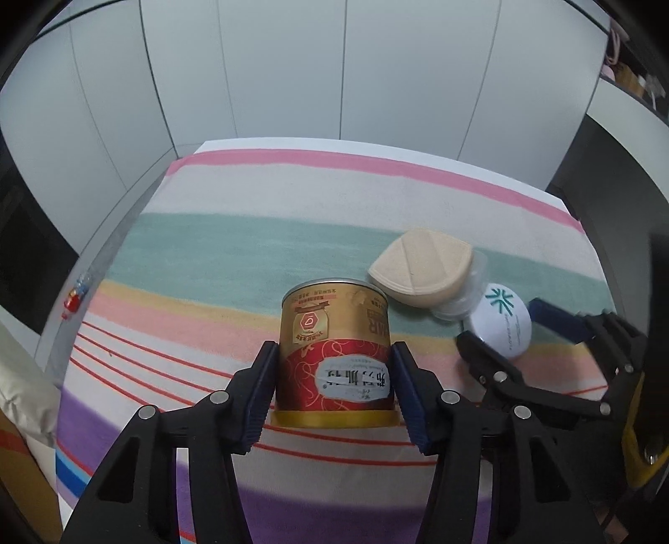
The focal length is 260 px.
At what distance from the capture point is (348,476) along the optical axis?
11.0 cm

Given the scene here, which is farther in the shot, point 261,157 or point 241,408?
point 261,157

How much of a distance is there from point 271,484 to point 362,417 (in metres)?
0.080

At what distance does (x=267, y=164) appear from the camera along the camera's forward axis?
0.248 m

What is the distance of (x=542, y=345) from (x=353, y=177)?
0.229 meters

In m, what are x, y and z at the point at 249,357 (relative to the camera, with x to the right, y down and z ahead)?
(-0.050, 0.045, 0.143)

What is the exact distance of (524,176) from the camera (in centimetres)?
77.0

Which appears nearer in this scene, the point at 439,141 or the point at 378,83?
the point at 378,83

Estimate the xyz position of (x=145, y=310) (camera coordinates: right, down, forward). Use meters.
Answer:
(-0.141, 0.021, 0.155)

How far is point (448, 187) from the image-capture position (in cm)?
23.9

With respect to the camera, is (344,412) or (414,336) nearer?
(344,412)

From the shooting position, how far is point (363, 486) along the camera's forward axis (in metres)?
0.106

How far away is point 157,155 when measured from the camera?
0.948 metres

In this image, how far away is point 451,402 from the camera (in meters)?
0.069

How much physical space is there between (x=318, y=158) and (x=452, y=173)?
0.153 meters

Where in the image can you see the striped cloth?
(251, 234)

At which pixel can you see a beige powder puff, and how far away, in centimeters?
(422, 268), 14.7 centimeters

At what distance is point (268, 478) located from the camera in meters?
0.107

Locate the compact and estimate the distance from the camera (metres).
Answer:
(501, 320), 0.141 metres

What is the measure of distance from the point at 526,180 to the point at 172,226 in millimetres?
1173
